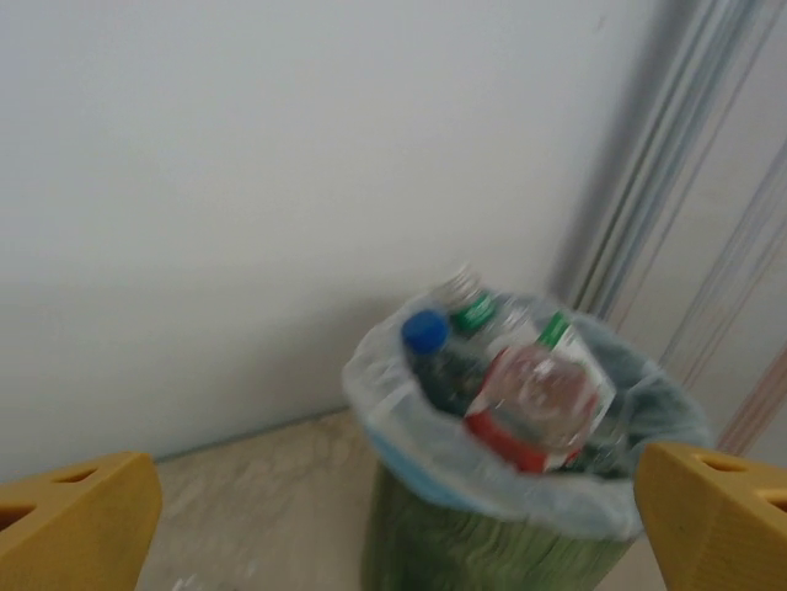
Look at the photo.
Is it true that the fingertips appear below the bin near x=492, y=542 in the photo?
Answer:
no
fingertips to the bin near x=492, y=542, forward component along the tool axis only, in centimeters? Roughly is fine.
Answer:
14 cm
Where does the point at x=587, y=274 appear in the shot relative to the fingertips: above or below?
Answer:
above
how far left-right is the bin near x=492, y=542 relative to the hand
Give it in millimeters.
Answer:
65 mm to the right
